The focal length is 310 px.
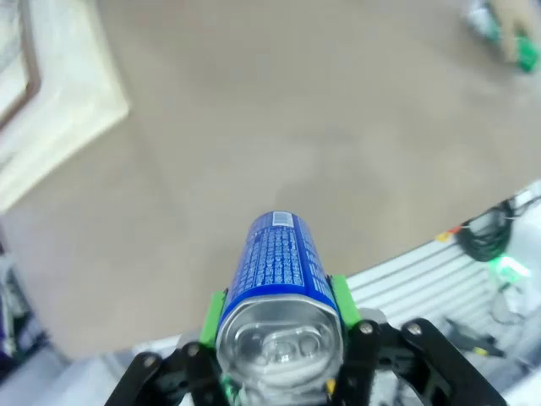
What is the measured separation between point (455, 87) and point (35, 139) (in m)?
0.691

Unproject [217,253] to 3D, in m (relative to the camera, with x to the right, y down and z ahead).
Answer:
(-0.068, 0.061, 0.423)

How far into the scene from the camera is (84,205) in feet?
1.331

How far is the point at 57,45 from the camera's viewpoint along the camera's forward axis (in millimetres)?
363

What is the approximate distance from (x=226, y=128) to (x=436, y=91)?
1.107 ft

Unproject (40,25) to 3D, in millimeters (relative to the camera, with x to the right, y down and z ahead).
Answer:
(-390, -317, 352)

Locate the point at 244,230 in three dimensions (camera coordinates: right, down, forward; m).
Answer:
(-0.030, 0.029, 0.421)

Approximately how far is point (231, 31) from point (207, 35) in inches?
1.38

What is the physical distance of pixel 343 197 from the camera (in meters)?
0.423

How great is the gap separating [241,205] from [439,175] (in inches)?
12.22

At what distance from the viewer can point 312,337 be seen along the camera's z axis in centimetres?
10.3

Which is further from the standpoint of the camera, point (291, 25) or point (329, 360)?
point (291, 25)

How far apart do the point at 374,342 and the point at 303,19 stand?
44.7cm

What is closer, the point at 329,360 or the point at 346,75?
the point at 329,360

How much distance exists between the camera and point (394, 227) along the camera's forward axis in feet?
1.417

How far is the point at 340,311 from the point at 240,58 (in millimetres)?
386

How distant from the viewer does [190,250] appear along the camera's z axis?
42.0 cm

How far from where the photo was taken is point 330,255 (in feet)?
1.410

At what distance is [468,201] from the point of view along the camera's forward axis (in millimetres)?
437

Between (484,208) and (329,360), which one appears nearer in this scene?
(329,360)

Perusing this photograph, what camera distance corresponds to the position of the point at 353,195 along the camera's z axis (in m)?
0.424
